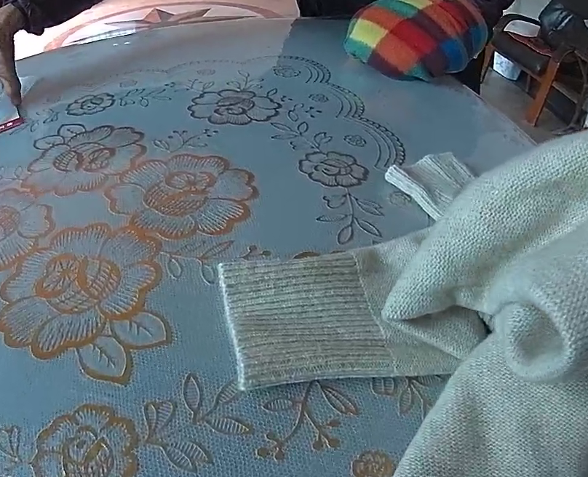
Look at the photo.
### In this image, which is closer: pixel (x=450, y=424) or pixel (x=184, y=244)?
pixel (x=450, y=424)

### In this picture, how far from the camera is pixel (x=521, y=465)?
~162 mm

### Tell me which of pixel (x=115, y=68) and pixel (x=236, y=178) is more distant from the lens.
pixel (x=115, y=68)

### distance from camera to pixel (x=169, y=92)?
~460 mm

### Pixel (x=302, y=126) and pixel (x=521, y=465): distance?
~330 mm

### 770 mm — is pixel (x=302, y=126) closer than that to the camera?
yes

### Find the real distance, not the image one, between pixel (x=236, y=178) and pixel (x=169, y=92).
~186 mm

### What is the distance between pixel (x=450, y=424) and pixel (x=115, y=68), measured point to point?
~540 mm

